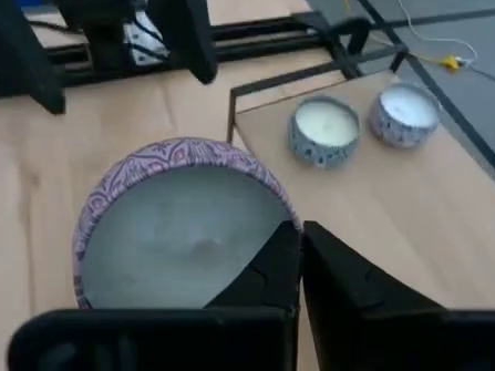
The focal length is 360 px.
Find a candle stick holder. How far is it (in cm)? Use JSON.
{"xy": [325, 126], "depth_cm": 30.5}
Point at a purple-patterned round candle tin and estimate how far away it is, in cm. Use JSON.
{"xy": [187, 206], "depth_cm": 11.1}
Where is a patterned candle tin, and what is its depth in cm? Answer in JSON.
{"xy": [325, 155], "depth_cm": 30.6}
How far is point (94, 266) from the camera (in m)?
0.105
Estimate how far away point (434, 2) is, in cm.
232.7
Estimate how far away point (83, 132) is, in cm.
49.5
